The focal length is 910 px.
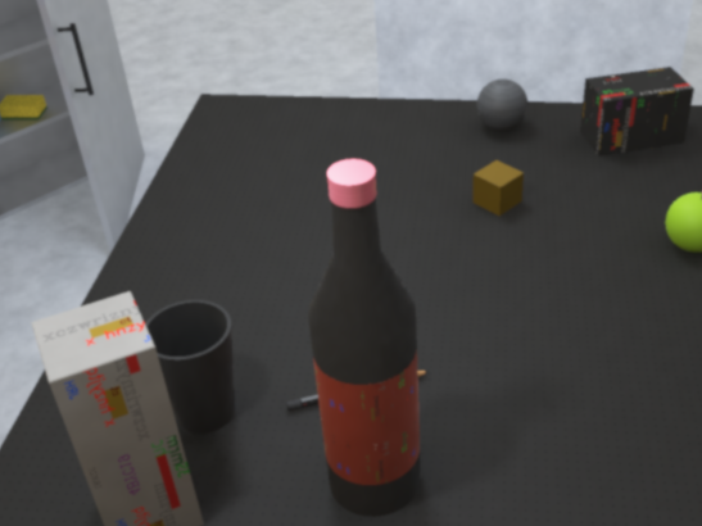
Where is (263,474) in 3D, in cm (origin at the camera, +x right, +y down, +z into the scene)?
(-7.3, 17.7, 77.2)

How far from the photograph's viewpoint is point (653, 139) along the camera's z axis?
1.129 meters

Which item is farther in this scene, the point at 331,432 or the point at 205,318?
the point at 205,318

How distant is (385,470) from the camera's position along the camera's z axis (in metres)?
0.696

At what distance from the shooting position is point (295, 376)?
860 mm

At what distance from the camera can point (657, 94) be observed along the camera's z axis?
3.572 feet

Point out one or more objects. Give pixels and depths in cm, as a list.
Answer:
- bottle [365,357]: 62.0 cm
- box [119,421]: 63.9 cm
- cube [498,187]: 101.9 cm
- ball [502,104]: 114.6 cm

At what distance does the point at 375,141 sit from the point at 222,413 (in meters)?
0.501

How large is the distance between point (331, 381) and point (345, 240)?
114 mm

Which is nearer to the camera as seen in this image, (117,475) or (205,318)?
(117,475)

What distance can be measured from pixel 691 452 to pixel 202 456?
41.7cm

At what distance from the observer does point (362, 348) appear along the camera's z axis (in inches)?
24.22

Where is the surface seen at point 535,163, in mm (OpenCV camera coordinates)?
(230, -124, 1125)

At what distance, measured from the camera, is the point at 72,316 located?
0.646 m

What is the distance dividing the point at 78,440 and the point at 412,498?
0.873 feet

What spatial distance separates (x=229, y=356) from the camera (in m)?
0.777

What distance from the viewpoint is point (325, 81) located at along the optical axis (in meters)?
2.777
